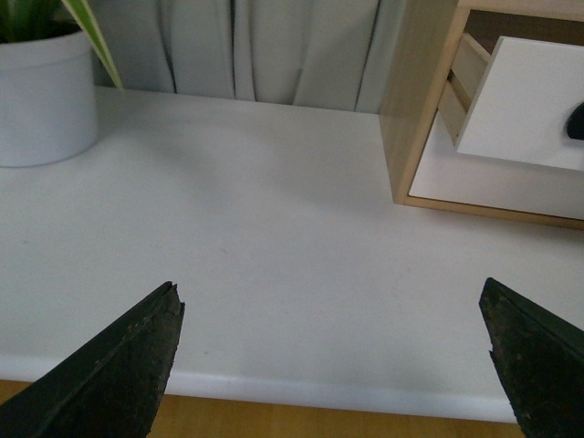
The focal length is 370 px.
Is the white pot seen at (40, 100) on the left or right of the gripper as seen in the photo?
Left
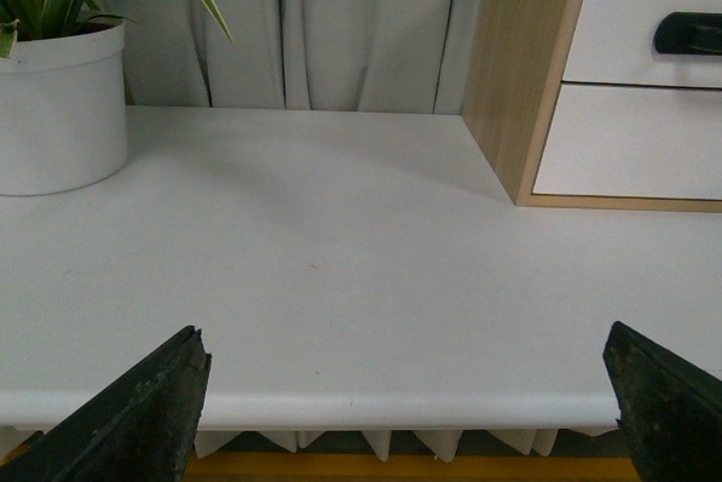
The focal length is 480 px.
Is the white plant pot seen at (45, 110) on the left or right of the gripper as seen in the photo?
Left
